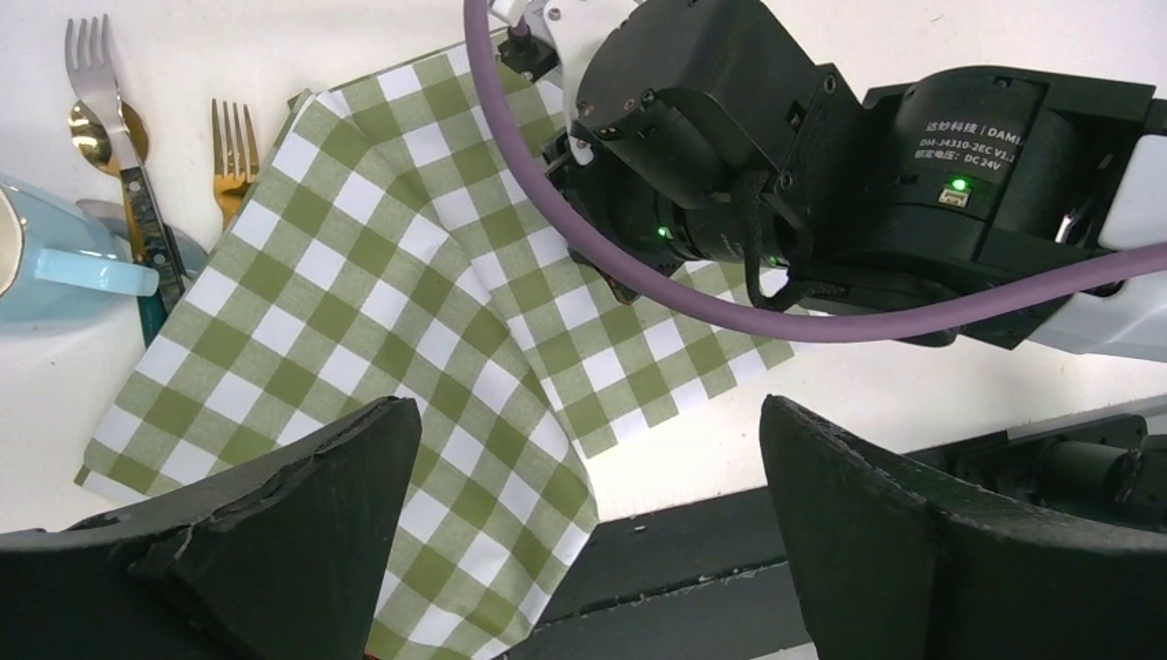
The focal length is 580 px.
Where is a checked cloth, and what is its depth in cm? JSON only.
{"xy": [391, 282], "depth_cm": 40.4}
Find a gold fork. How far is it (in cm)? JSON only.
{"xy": [237, 158], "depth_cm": 38.5}
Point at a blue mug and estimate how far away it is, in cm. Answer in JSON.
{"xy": [66, 268], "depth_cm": 28.0}
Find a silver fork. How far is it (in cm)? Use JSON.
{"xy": [87, 48], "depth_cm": 37.2}
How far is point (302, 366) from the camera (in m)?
0.393
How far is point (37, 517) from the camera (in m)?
0.356
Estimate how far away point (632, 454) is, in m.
0.426
